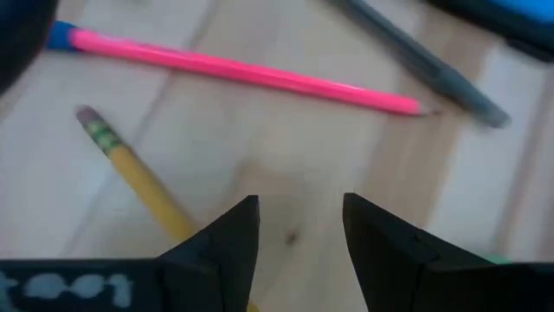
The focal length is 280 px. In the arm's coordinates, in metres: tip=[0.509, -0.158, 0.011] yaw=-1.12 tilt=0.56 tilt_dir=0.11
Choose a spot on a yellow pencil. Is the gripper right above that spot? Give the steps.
Yellow pencil: at (134, 173)
Going straight down, the gripper lands at: (298, 207)
Gap right in the picture ≈ -0.066 m
Gap up in the picture ≈ 0.013 m
Picture right, in the arm's axes = (cos(yaw), sin(yaw)) = (cos(-1.12), sin(-1.12)) = (0.436, -0.900)
Picture up, in the arm's axes = (-sin(yaw), cos(yaw)) = (0.900, 0.436)
Move = gap right × picture right + gap up × picture up = -0.066 × (0.436, -0.900) + 0.013 × (0.900, 0.436) = (-0.017, 0.065) m
Goal = tip + move = (0.509, -0.158) + (-0.017, 0.065) = (0.492, -0.093) m
Length of the move = √((-0.017)² + 0.065²) = 0.067 m
Lined up (within 0.02 m)? 0.067 ≥ 0.02, so no
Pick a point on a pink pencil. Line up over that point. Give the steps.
Pink pencil: at (242, 67)
Going straight down, the gripper lands at: (298, 207)
Gap right in the picture ≈ -0.025 m
Gap up in the picture ≈ 0.059 m
Picture right, in the arm's axes = (cos(yaw), sin(yaw)) = (cos(-1.12), sin(-1.12)) = (0.436, -0.900)
Picture up, in the arm's axes = (-sin(yaw), cos(yaw)) = (0.900, 0.436)
Move = gap right × picture right + gap up × picture up = -0.025 × (0.436, -0.900) + 0.059 × (0.900, 0.436) = (0.042, 0.048) m
Goal = tip + move = (0.509, -0.158) + (0.042, 0.048) = (0.551, -0.110) m
Length of the move = √(0.042² + 0.048²) = 0.064 m
Lined up already (within 0.02 m)? 0.064 ≥ 0.02, so no
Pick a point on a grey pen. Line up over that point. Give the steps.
Grey pen: at (415, 53)
Going straight down, the gripper lands at: (298, 207)
Gap right in the picture ≈ 0.059 m
Gap up in the picture ≈ 0.074 m
Picture right, in the arm's axes = (cos(yaw), sin(yaw)) = (cos(-1.12), sin(-1.12)) = (0.436, -0.900)
Picture up, in the arm's axes = (-sin(yaw), cos(yaw)) = (0.900, 0.436)
Move = gap right × picture right + gap up × picture up = 0.059 × (0.436, -0.900) + 0.074 × (0.900, 0.436) = (0.092, -0.021) m
Goal = tip + move = (0.509, -0.158) + (0.092, -0.021) = (0.601, -0.179) m
Length of the move = √(0.092² + (-0.021)²) = 0.094 m
Lined up already (within 0.02 m)? 0.094 ≥ 0.02, so no
